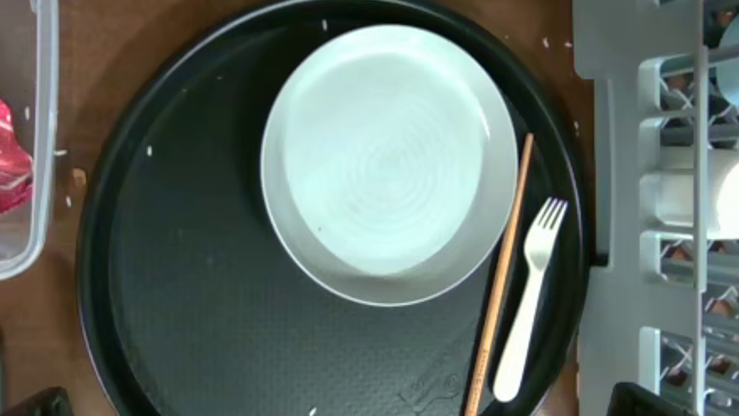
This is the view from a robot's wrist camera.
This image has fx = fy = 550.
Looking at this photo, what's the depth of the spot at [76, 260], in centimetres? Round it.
Maybe 30 cm.

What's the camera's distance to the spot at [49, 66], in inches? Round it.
Somewhere near 12 in.

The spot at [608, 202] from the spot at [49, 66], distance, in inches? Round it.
Around 15 in.

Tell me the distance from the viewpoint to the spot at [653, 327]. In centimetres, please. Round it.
I'd estimate 39 cm.

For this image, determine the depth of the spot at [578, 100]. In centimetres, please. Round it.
Maybe 45 cm.

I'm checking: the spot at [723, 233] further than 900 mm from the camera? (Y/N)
N

